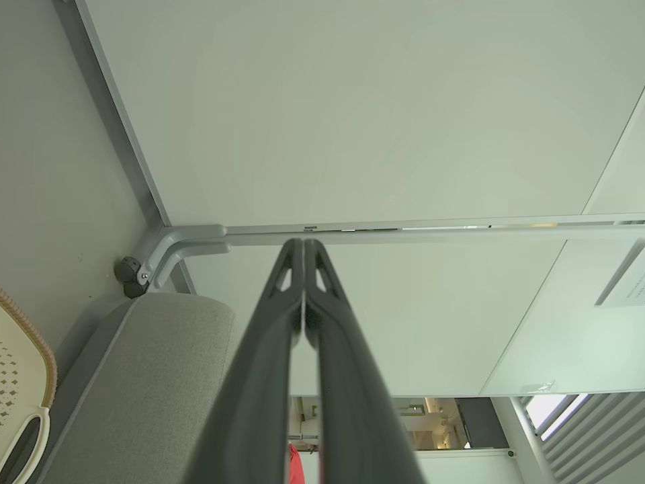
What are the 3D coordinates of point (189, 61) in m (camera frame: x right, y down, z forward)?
(-0.273, -0.375, 0.645)

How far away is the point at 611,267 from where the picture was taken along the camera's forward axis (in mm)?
1063

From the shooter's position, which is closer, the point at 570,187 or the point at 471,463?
the point at 570,187

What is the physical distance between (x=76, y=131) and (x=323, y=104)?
539 millimetres

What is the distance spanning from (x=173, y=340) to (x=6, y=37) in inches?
23.86

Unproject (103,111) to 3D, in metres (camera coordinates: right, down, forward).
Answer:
(-0.522, -0.311, 0.726)

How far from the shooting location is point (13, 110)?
0.500 meters

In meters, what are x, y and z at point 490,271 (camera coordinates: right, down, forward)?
(0.517, 0.090, 1.061)

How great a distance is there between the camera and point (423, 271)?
1059 mm

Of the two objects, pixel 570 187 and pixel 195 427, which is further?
pixel 570 187

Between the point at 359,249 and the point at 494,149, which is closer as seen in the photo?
the point at 494,149

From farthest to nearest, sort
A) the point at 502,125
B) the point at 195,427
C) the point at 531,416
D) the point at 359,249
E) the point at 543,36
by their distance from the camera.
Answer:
the point at 531,416, the point at 359,249, the point at 502,125, the point at 543,36, the point at 195,427

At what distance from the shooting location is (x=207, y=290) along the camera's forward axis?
110.7 centimetres

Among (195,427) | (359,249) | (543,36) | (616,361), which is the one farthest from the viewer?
(616,361)

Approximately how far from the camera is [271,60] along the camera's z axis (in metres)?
0.651

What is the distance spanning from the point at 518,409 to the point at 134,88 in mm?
4515

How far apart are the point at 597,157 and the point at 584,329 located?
746mm

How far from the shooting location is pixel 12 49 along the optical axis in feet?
1.608

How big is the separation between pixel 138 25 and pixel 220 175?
358 mm

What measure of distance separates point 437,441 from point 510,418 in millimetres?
960

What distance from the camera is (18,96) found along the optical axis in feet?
1.664

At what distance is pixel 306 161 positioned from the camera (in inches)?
31.76

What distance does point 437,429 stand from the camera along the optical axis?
4.370 metres
